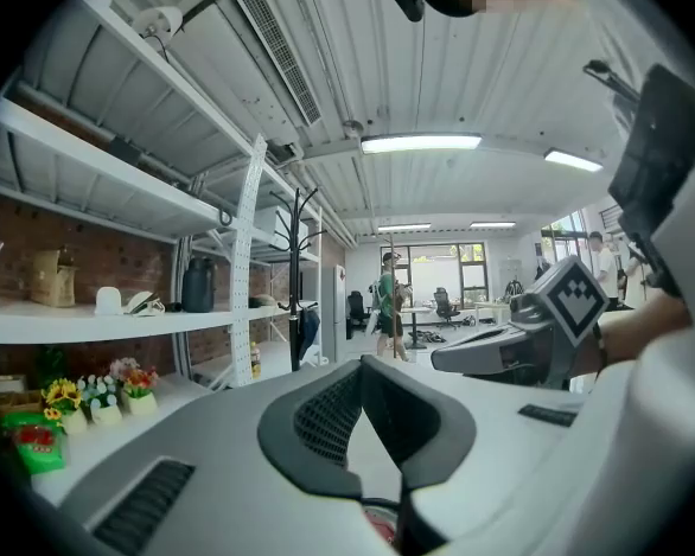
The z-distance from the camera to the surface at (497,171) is 6.7 feet.
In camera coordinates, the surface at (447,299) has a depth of 15.4 feet.
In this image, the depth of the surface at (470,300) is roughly 16.0 feet.
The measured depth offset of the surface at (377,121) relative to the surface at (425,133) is 0.8 feet.
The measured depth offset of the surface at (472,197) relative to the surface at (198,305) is 7.6 feet.
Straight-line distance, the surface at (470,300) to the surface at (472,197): 10.9 feet.
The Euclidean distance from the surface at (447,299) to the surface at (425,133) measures 14.8 feet.
